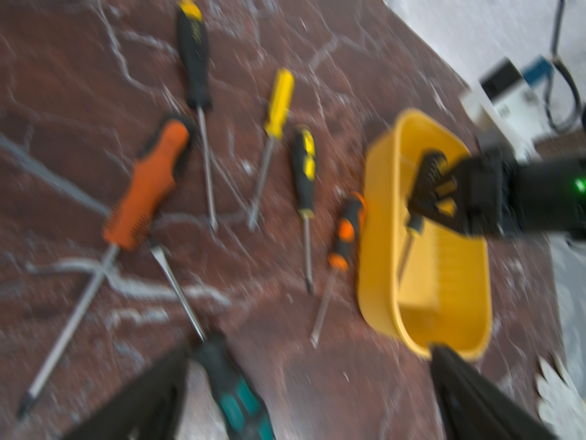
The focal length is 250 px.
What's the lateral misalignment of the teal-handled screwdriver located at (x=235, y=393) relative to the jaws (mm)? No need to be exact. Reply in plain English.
The TCP must translate sideways to align with the teal-handled screwdriver located at (x=235, y=393), by 50 millimetres left.
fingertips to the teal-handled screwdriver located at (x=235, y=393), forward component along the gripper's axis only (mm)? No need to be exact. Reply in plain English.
In the gripper's forward direction, the gap from the tips to the teal-handled screwdriver located at (x=235, y=393) measures 41 millimetres.
